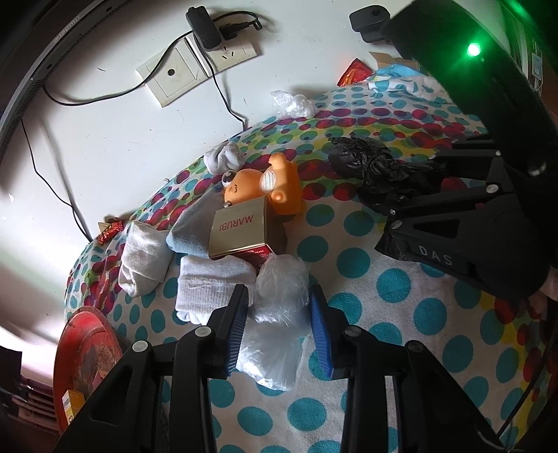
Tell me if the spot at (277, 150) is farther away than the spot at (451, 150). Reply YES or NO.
YES.

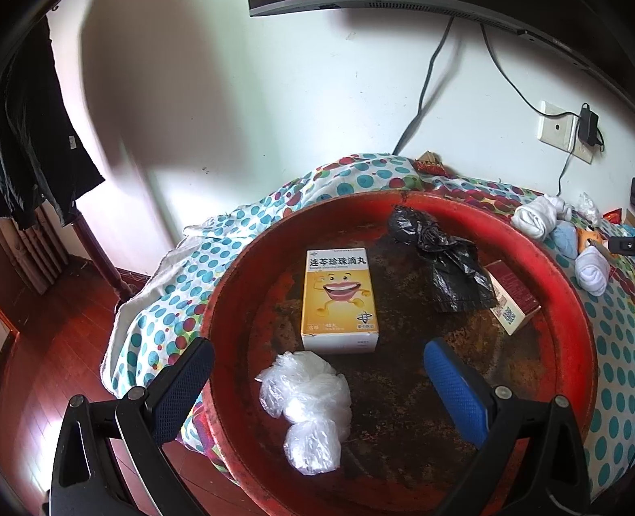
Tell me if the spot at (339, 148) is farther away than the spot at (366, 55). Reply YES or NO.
YES.

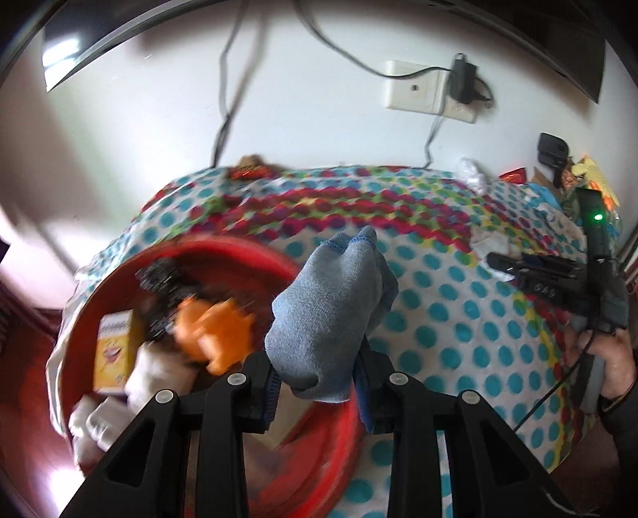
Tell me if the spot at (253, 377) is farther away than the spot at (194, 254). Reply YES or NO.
NO.

